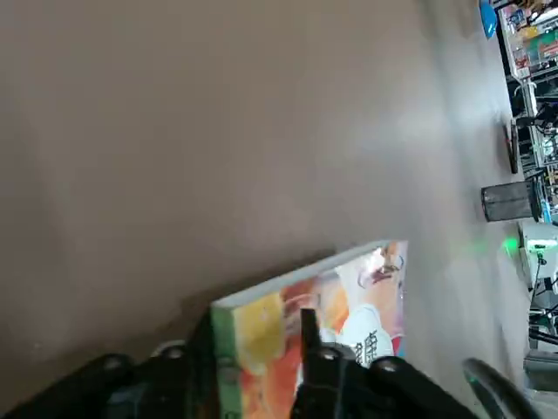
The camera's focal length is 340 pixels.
### The surface at [180, 17] to the colourful paperback at [271, 350], how far?
1) 5.1 cm
2) 2.8 cm
3) 16.9 cm
4) 9.2 cm
3

### Give me the range from the camera to the colourful paperback at [271, 350].
1) 13.4 cm
2) 8.1 cm
3) 36.3 cm
4) 22.0 cm
1

### I'd like the distance from the camera to the surface at [180, 17].
1) 17.5 cm
2) 8.1 cm
1

### Tell me the distance from the camera to the surface at [44, 290].
1) 5.8 cm
2) 22.7 cm
3) 11.4 cm
3

### Which would the camera see as farther away: the surface at [434, 255] or the surface at [15, 44]?
1) the surface at [15, 44]
2) the surface at [434, 255]
2

### Work out whether the surface at [415, 301] or the surface at [488, 282] is the more distant one.
1) the surface at [488, 282]
2) the surface at [415, 301]
1

### What's the camera depth reading for the surface at [370, 41]?
1) 37.2 cm
2) 17.7 cm
1

